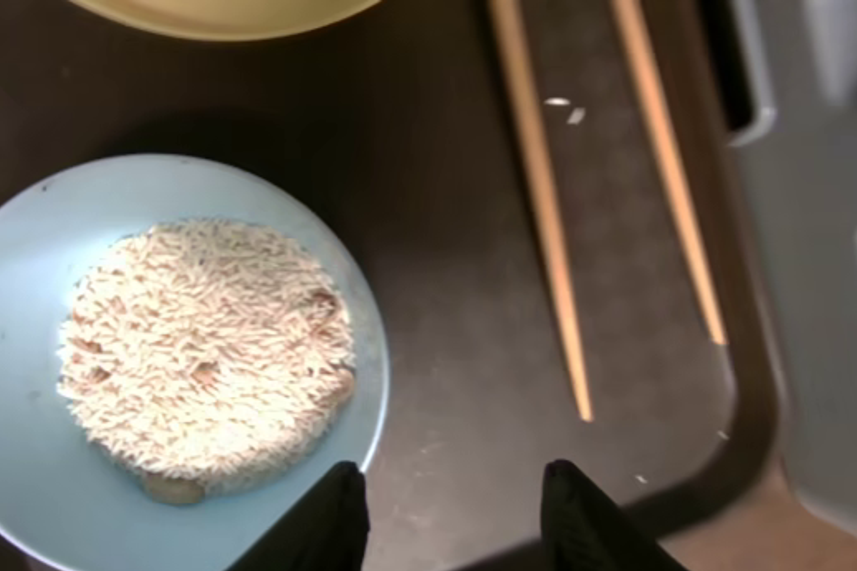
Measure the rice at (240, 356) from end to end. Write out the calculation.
True size ≈ 9.4 cm
Edge pixels: (62, 356), (353, 356)
Size in pixels = 353 − 62 = 291 px
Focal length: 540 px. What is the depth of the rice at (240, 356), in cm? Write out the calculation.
Distance from the camera = focal length × true size ÷ size in pixels = 540 × 9.4 ÷ 291 = 17.4 cm
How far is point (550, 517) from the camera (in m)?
0.087
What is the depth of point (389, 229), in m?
0.195
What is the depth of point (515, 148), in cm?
19.8
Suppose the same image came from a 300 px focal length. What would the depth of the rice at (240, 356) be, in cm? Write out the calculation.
Distance from the camera = focal length × true size ÷ size in pixels = 300 × 9.4 ÷ 291 = 9.7 cm
